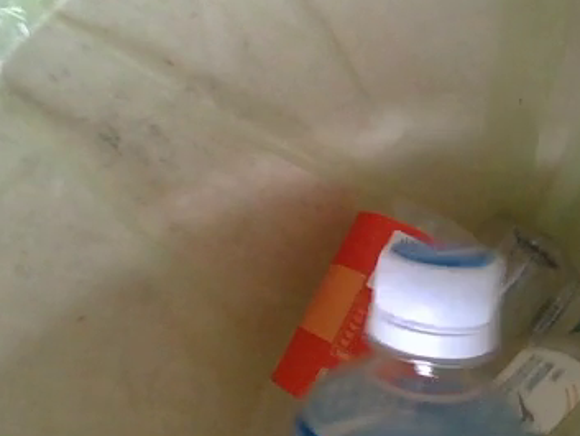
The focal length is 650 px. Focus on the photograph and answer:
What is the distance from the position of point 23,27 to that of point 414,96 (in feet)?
0.371

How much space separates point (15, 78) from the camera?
0.142m

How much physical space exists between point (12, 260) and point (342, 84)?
0.101 m

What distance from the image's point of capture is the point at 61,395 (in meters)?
0.189

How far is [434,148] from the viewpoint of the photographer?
23.0 cm

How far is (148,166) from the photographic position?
0.587 ft

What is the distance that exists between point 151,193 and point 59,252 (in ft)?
0.095

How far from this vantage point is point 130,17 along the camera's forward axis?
0.141 meters

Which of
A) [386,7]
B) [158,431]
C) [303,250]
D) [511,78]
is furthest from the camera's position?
[303,250]

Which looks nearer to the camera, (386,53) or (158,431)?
(386,53)

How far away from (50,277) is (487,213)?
16.5 cm

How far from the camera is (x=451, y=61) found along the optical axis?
0.185 m

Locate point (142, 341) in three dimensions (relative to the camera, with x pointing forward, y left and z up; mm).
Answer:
(210, 47, -40)

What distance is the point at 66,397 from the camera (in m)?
0.191

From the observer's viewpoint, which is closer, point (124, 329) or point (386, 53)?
point (386, 53)

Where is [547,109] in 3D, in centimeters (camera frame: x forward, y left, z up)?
(19.6, -8.0, 3.4)

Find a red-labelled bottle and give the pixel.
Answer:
(342, 308)

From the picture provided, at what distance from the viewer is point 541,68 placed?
18.0 centimetres
